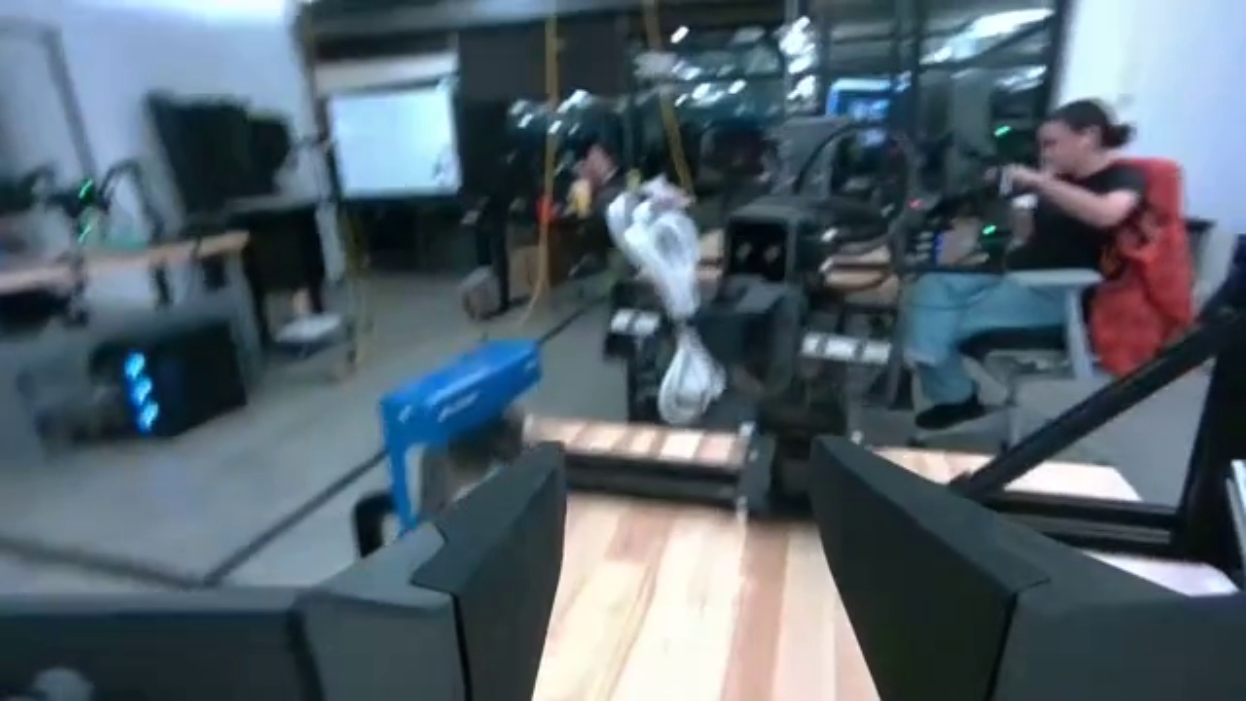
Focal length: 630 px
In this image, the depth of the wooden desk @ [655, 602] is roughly 555 millimetres.
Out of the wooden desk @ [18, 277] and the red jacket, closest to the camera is the red jacket.
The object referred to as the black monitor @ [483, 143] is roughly 620 millimetres long.
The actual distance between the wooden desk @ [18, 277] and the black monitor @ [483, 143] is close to 2577 millimetres.
